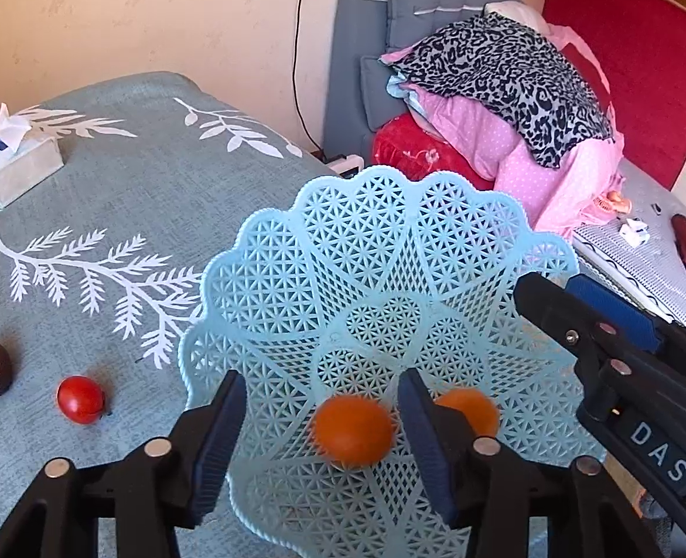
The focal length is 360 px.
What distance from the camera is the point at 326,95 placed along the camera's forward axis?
1.499 m

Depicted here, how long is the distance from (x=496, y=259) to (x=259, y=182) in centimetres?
20.5

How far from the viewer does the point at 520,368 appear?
0.195 metres

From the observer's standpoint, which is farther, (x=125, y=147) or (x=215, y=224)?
(x=125, y=147)

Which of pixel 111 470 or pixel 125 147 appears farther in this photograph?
pixel 125 147

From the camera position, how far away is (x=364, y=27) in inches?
49.09

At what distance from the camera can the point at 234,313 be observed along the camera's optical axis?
0.179 metres

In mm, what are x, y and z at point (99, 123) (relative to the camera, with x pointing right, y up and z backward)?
(-313, 205, -361)

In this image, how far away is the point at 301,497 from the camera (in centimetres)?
12.8

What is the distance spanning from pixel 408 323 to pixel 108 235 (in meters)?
0.240

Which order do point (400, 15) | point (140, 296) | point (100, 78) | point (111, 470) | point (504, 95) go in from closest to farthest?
point (111, 470) < point (140, 296) < point (100, 78) < point (504, 95) < point (400, 15)

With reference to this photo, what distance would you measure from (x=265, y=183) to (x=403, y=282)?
6.00 inches

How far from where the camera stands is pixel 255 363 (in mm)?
179

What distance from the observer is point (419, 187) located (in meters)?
0.232

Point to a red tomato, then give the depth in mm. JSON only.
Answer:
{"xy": [81, 398], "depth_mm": 142}

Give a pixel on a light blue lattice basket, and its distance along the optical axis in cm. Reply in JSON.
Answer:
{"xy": [372, 261], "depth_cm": 23.8}

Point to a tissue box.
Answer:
(14, 162)

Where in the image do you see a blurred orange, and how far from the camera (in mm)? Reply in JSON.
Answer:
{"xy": [354, 430], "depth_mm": 151}

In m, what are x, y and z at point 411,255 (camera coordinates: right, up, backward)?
(0.046, 0.016, -0.241)

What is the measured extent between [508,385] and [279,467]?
0.451 ft

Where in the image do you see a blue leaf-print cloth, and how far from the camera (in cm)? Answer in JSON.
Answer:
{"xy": [120, 203], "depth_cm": 27.1}

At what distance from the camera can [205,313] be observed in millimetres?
161
